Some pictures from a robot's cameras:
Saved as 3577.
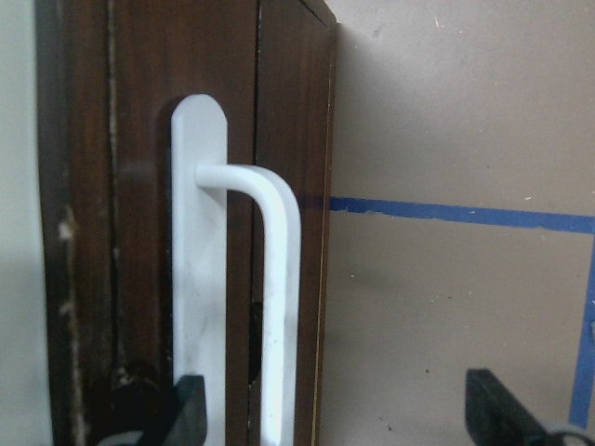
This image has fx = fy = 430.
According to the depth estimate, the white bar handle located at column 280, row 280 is 13 centimeters from the camera.
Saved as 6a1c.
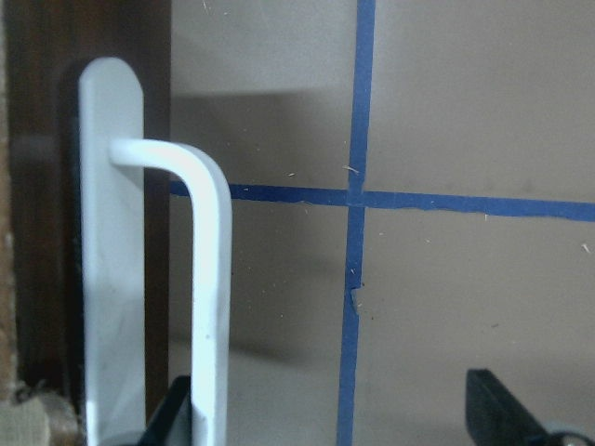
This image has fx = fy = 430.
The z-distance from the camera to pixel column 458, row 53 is 23 centimeters.
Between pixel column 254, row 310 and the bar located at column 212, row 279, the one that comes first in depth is the bar located at column 212, row 279.
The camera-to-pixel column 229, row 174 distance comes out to 27 centimeters.
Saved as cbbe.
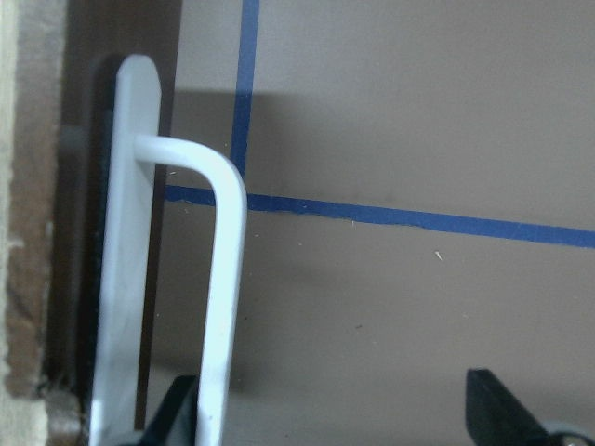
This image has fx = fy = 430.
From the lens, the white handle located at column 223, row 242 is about 13 centimeters away.
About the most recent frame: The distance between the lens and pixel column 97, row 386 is 13 centimeters.
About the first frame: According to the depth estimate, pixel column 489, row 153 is 26 centimeters from the camera.
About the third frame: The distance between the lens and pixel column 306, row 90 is 25 centimeters.
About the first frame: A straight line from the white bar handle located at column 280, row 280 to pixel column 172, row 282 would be 3 centimeters long.
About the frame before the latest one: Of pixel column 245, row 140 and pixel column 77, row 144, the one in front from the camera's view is pixel column 77, row 144.
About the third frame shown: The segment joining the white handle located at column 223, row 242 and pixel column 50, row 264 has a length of 5 centimeters.
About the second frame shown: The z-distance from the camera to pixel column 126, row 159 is 13 centimeters.
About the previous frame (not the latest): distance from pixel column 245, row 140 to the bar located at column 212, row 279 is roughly 16 centimeters
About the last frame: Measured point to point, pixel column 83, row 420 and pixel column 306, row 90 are 20 centimeters apart.
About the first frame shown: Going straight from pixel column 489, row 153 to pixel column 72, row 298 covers 23 centimeters.
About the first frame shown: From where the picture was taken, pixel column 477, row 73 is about 25 centimeters away.
